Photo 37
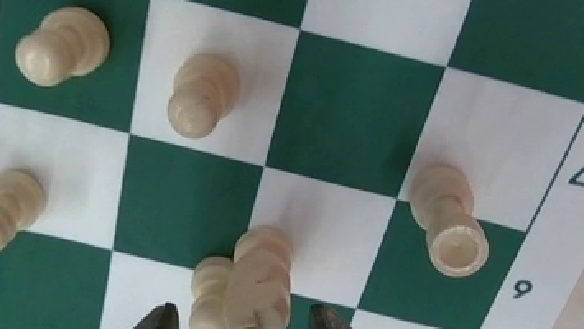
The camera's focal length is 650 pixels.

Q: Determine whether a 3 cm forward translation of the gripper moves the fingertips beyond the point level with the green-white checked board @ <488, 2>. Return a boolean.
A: false
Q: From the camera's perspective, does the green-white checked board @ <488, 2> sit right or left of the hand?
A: right
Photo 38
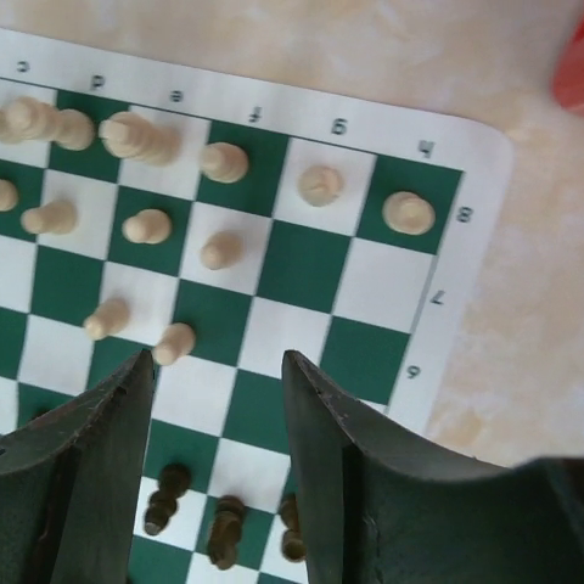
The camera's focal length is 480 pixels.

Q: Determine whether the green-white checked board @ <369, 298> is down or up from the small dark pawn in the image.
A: up
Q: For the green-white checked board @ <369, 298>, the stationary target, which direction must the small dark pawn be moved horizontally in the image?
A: right
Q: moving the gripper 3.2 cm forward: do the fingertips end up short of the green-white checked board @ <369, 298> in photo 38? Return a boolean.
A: true
